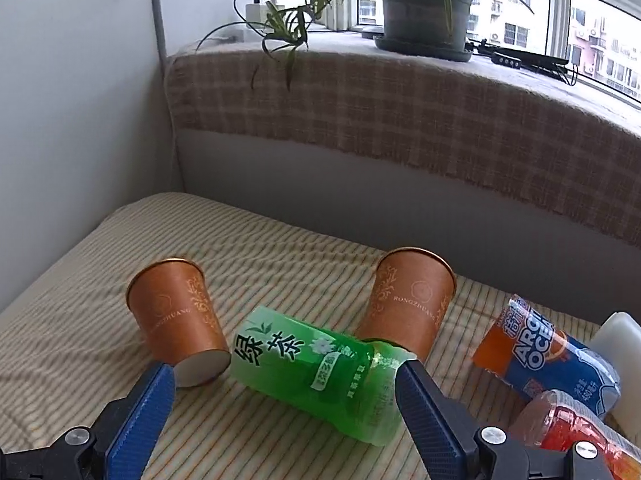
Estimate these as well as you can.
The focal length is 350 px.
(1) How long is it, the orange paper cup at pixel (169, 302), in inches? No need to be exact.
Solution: 4
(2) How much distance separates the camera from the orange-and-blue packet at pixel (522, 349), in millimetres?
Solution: 204
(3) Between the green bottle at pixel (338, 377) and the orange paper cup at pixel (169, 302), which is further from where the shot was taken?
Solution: orange paper cup
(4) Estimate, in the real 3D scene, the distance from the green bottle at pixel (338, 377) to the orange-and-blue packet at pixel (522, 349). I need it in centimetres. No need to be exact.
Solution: 14
